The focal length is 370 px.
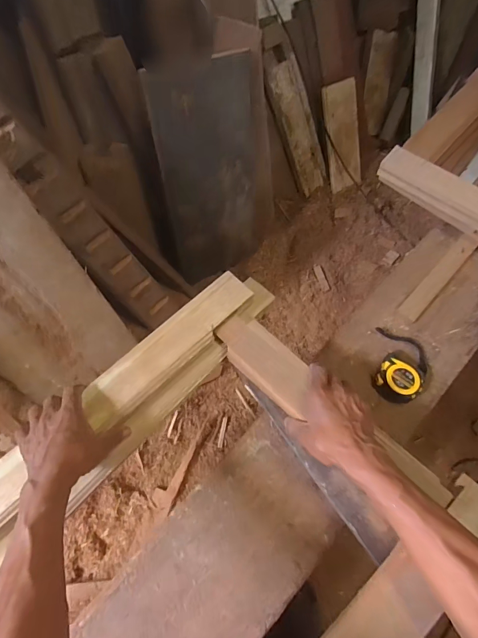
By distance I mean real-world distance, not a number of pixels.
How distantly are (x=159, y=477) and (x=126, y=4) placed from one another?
1299 millimetres

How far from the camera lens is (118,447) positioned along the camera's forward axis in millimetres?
552

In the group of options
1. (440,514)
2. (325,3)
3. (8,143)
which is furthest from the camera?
(325,3)

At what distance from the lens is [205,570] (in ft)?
1.794

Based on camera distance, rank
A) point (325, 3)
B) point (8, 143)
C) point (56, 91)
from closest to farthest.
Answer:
point (8, 143) → point (56, 91) → point (325, 3)

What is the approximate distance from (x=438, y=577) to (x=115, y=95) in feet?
3.714

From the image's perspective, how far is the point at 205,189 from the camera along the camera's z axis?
1.084 metres

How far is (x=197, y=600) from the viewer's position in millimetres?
532

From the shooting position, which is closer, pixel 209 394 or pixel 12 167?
pixel 12 167

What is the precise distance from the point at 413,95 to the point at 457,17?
0.266m

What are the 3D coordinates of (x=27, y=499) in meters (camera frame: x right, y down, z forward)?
(-0.235, 0.201, 0.415)

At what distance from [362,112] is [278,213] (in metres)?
0.614

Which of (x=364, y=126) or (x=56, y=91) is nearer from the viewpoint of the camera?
(x=56, y=91)

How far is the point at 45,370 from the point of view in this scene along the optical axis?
0.882 metres

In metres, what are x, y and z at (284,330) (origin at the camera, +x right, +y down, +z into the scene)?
(0.152, 0.039, 1.256)

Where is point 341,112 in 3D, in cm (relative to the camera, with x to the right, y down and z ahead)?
(36.2, -72.9, 132.1)

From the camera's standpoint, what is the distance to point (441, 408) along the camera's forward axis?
4.280ft

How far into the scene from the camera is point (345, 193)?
57.59 inches

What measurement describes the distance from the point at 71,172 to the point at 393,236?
1.115 m

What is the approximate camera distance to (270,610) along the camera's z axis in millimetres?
523

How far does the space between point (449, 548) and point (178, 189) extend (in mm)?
979

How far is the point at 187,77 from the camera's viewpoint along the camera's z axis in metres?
0.848

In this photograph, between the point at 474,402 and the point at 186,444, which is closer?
the point at 186,444
